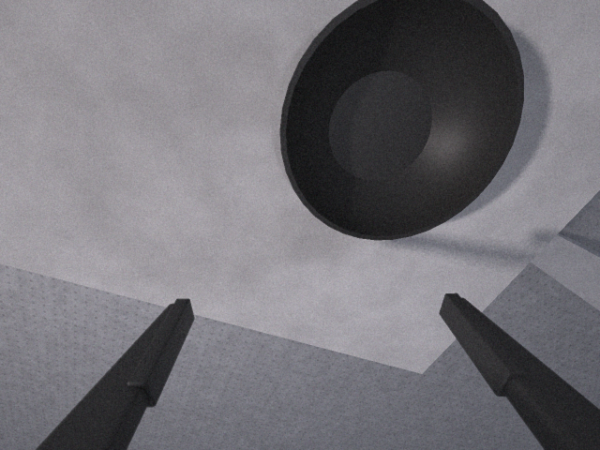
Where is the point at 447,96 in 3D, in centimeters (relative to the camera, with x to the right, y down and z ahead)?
(8.3, -7.3, 14.4)

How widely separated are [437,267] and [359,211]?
0.098 metres

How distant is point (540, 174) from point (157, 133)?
0.842ft

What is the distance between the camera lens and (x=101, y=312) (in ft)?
4.609

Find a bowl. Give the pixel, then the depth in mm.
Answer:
(401, 114), 153 mm

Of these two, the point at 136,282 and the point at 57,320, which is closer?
the point at 136,282

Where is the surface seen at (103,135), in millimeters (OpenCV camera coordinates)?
(-123, -56, 159)

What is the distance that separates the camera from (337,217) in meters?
0.155

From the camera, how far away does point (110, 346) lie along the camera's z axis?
5.014 ft

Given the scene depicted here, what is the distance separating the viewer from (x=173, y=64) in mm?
143

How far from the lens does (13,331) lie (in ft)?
4.794

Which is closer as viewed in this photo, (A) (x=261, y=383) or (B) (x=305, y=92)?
(B) (x=305, y=92)

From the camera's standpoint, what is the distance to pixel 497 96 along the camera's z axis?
0.128 metres

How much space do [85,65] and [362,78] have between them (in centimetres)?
15.6

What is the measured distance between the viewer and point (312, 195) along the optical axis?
5.89 inches

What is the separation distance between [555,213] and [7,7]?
0.360 meters

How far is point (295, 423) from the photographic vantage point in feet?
6.366

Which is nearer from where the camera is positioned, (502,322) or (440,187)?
(440,187)
